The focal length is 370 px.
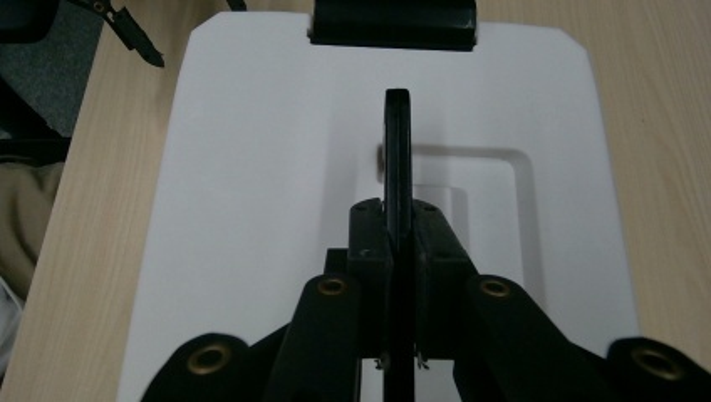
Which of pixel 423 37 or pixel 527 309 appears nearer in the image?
pixel 527 309

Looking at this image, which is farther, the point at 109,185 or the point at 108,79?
the point at 108,79

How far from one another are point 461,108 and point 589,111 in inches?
2.25

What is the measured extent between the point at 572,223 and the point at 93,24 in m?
1.389

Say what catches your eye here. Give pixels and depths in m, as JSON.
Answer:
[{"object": "black handle", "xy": [398, 151], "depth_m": 0.099}]

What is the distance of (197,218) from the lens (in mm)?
144

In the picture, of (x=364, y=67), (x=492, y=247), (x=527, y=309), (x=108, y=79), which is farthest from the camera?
(x=108, y=79)

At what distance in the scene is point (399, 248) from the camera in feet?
0.296

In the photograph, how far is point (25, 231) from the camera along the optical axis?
352 millimetres

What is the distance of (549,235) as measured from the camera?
144 millimetres

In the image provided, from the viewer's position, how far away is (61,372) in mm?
249

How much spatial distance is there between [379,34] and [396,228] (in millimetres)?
99

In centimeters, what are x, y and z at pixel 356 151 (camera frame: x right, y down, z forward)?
(0.0, -2.0, 14.6)

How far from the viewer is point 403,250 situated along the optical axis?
0.090 meters

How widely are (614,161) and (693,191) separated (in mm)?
67

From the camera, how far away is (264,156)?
5.97 inches

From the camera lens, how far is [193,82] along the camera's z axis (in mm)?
161

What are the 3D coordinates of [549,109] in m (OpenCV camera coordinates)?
(0.086, -0.040, 0.160)
